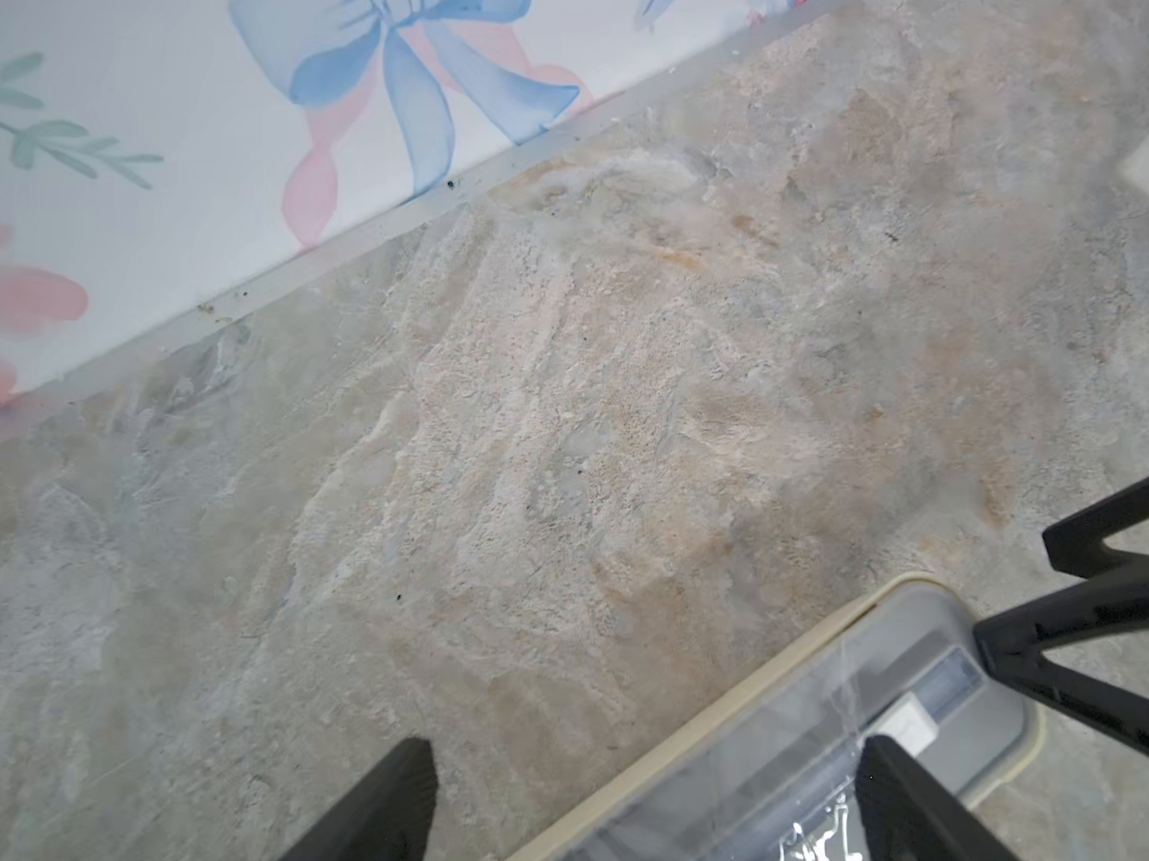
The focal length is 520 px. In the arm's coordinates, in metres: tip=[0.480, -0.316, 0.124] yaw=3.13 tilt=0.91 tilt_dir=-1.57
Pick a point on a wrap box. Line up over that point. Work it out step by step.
Wrap box: at (931, 623)
Going straight down, the gripper lands at: (654, 739)
Gap right in the picture: about 0.080 m
Gap up in the picture: about 0.030 m
Picture right, in the arm's axes = (cos(yaw), sin(yaw)) = (cos(3.13), sin(3.13)) = (-1.000, 0.012)
Picture up, in the arm's axes = (-sin(yaw), cos(yaw)) = (-0.012, -1.000)
Move = gap right * picture right + gap up * picture up = 0.080 * (-1.000, 0.012) + 0.030 * (-0.012, -1.000) = (-0.080, -0.029) m
Target = tip + move = (0.480, -0.316) + (-0.080, -0.029) = (0.400, -0.345) m
Distance to move = sqrt((-0.080)^2 + (-0.029)^2) = 0.085 m
Lined up before moving (within 0.02 m)? 0.085 >= 0.02, so no
